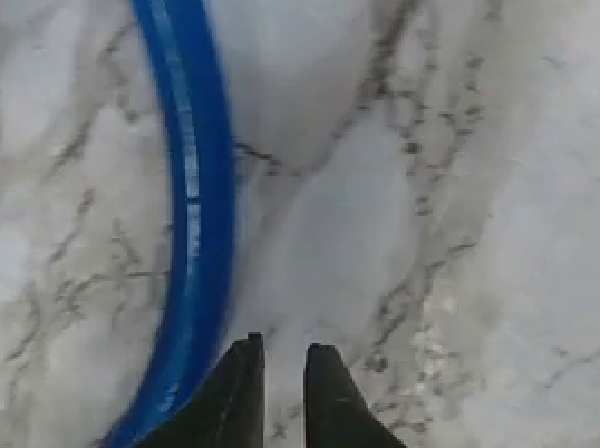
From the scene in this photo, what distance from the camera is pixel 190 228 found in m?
0.16

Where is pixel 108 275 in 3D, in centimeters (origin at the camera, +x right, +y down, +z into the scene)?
(-3.8, 1.0, 17.3)

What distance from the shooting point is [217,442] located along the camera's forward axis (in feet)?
0.32

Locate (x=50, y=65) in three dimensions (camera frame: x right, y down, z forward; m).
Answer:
(-0.046, -0.029, 0.162)

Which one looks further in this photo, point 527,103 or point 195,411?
point 527,103

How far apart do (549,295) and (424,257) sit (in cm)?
2.7

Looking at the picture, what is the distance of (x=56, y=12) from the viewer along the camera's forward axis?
15.9 cm

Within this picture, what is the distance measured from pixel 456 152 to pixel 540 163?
0.02 meters

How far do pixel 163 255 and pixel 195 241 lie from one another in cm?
1.6

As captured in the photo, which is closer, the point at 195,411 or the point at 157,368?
the point at 195,411

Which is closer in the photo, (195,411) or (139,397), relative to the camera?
(195,411)

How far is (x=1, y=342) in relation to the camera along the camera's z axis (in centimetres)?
17.6

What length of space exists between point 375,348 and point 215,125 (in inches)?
2.28

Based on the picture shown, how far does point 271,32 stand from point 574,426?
10.2 centimetres

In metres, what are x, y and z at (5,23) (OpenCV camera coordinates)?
(-0.053, -0.036, 0.160)

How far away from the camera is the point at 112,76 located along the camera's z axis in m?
0.16

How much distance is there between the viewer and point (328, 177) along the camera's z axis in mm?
167

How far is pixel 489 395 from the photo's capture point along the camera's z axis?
17.9 cm

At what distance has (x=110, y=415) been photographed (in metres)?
0.18

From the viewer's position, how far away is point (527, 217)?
16.9 cm
